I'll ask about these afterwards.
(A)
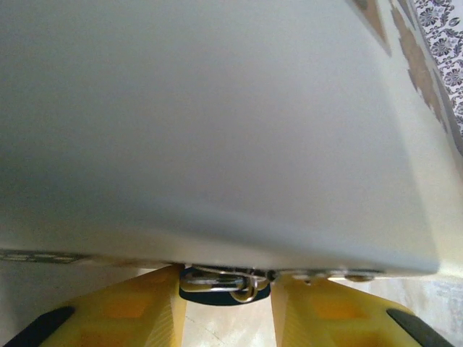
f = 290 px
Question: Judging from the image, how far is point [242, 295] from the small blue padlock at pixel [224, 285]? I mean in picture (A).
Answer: Approximately 0.008 metres

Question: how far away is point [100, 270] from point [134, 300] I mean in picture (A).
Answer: Approximately 0.025 metres

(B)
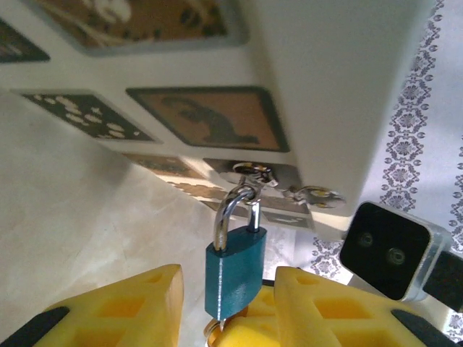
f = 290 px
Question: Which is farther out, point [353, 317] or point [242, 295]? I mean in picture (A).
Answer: Point [242, 295]

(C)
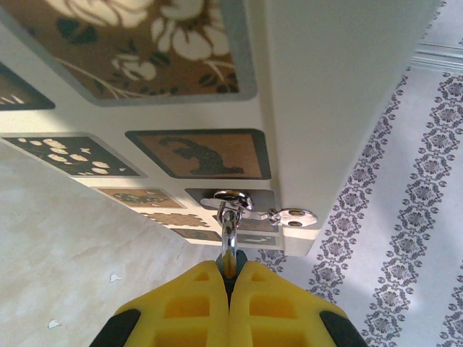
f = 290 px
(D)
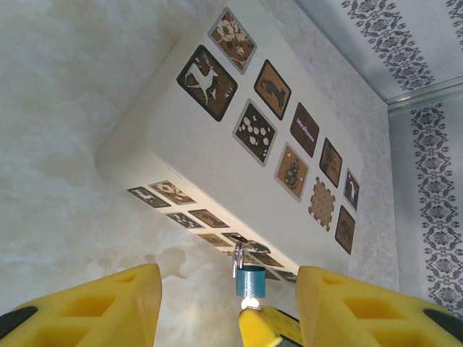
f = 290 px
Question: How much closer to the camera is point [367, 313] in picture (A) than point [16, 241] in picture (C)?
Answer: 0.075 metres

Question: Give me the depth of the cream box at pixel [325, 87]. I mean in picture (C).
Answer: Approximately 0.041 metres

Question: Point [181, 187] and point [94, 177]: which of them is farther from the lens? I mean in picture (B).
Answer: Point [181, 187]

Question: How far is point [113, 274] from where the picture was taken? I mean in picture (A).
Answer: Approximately 0.093 metres

